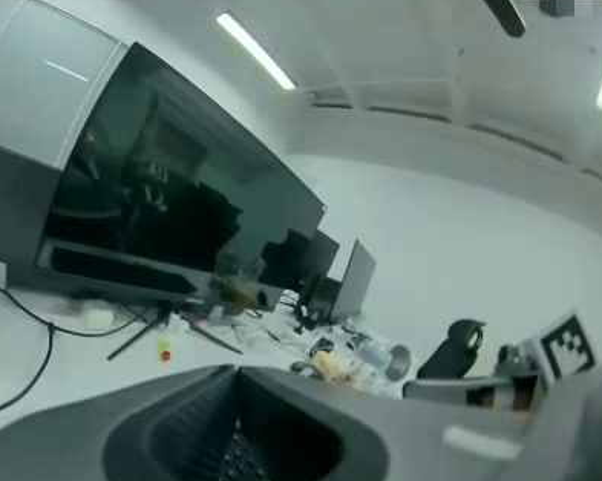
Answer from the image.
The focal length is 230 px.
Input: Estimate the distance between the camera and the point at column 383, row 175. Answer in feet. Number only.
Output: 10.2
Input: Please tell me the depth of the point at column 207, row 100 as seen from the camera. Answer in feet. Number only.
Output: 1.1
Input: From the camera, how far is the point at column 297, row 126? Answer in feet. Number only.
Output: 13.2
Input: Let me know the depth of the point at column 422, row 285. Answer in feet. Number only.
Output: 8.2
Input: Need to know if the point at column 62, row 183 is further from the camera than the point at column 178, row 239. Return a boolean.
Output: false
